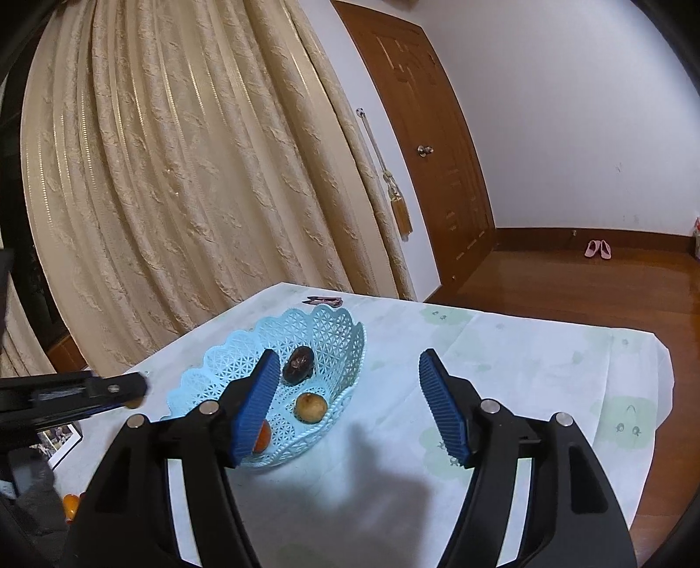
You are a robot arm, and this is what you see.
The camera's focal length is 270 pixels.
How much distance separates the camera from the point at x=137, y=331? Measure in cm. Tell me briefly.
It's roughly 54.2 centimetres from the lens.
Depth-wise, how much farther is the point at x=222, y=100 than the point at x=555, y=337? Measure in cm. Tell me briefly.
It's 45.0 centimetres farther away.
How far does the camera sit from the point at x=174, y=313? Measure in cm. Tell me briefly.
The camera is 61.5 centimetres from the point at x=174, y=313.
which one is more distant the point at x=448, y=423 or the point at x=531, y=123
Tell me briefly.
That would be the point at x=531, y=123.
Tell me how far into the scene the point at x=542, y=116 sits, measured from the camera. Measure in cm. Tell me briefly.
The depth is 129.3 centimetres.
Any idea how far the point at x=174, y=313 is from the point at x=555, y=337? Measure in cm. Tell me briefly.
About 77.9 centimetres, straight-line.
